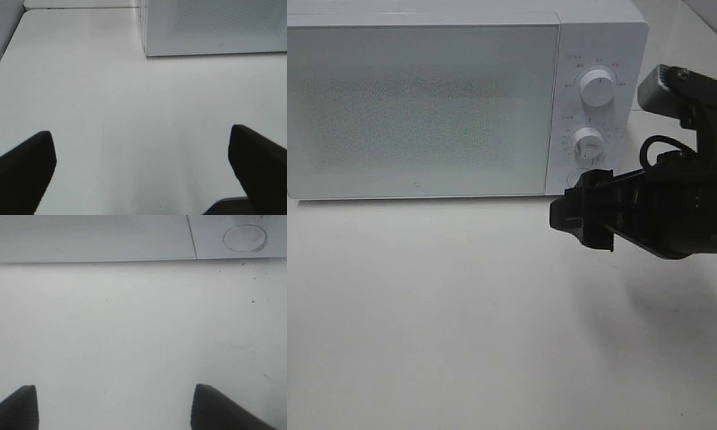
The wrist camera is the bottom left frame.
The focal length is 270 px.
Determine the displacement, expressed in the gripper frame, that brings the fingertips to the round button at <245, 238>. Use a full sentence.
The gripper-frame move from the fingertips to the round button at <245, 238> is 12.6 centimetres to the right, 6.5 centimetres up and 16.6 centimetres forward.

